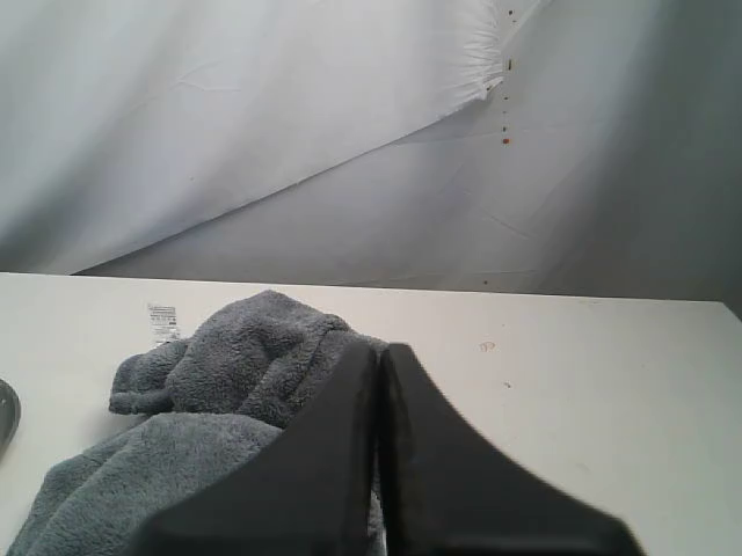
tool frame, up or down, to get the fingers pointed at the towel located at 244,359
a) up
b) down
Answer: b
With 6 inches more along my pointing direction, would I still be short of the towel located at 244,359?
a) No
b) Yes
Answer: b
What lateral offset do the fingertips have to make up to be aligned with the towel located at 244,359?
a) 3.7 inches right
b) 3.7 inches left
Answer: b
